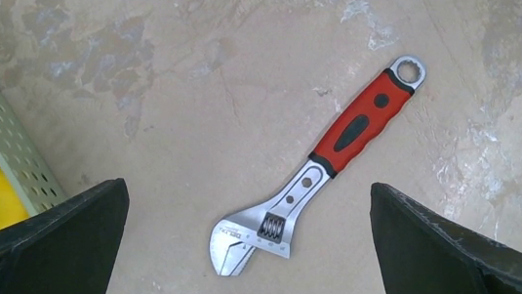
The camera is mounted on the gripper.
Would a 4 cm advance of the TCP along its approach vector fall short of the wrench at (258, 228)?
yes
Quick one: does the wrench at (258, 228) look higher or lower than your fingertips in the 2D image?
lower
